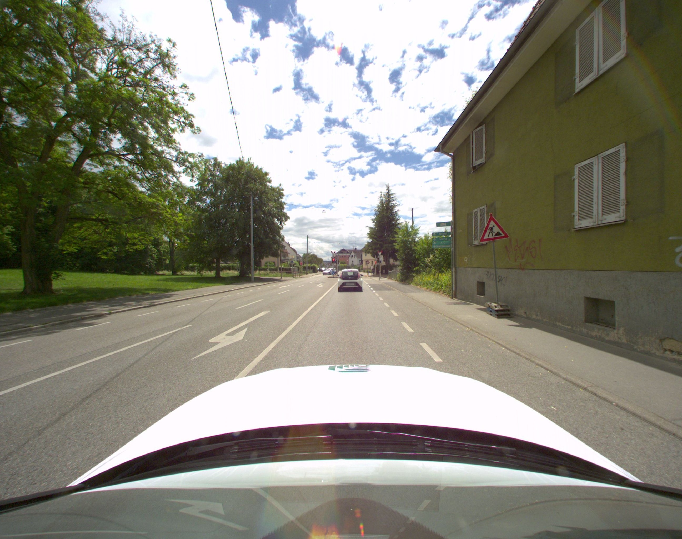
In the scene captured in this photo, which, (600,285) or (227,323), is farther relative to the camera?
(227,323)

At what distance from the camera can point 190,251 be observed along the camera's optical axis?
29.7 metres

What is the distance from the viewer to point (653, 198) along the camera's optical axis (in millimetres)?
3967

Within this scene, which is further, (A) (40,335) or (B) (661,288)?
(A) (40,335)

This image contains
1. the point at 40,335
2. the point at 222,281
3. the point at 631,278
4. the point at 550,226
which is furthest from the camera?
the point at 222,281

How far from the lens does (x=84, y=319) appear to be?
8736 mm

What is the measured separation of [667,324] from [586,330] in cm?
137

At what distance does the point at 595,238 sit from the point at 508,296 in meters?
3.11

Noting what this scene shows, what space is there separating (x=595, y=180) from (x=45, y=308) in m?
18.1

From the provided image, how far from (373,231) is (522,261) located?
50.6 meters

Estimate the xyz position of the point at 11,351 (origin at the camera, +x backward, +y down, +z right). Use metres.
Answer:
(-5.13, 1.65, -6.72)

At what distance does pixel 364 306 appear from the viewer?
9979 mm

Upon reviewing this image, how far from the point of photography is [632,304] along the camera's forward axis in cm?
429

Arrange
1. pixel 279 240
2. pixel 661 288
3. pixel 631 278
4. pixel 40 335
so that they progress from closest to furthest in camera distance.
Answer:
pixel 661 288
pixel 631 278
pixel 40 335
pixel 279 240

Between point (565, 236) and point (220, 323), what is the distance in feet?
28.8

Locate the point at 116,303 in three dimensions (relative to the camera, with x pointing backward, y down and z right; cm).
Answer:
(-1159, 160, -1042)

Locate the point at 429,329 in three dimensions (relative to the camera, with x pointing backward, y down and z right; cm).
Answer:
(-628, 149, 206)

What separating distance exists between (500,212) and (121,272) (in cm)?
4743

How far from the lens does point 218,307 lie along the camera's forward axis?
1058 cm

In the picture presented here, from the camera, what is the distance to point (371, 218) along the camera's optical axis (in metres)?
53.7

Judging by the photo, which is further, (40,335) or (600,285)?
(40,335)

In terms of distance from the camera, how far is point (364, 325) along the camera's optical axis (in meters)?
6.80

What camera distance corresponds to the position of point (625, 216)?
4357mm
